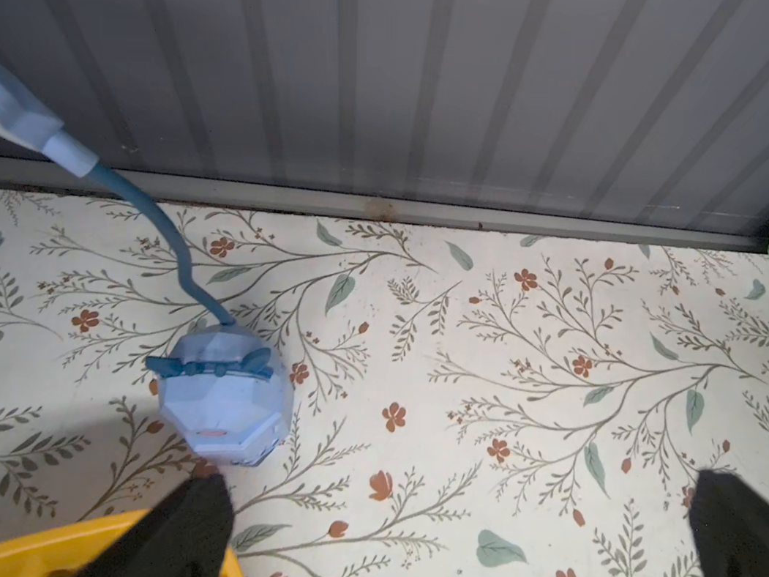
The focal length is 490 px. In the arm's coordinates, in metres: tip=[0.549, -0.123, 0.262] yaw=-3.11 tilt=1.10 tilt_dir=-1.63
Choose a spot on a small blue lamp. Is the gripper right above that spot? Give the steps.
Small blue lamp: pixel (222, 398)
Spot straight below the gripper: (376, 565)
Gap right in the picture ≈ -0.083 m
Gap up in the picture ≈ 0.057 m
Picture right, in the arm's axes = (cos(yaw), sin(yaw)) = (cos(-3.11), sin(-3.11)) = (-1.000, -0.032)
Picture up, in the arm's axes = (-sin(yaw), cos(yaw)) = (0.032, -1.000)
Move = gap right · picture right + gap up · picture up = -0.083 · (-1.000, -0.032) + 0.057 · (0.032, -1.000) = (0.085, -0.054) m
Target = tip + move = (0.549, -0.123) + (0.085, -0.054) = (0.634, -0.177) m
Distance to move = √(0.085² + (-0.054)²) = 0.101 m
Lined up (within 0.02 m)? 0.101 ≥ 0.02, so no
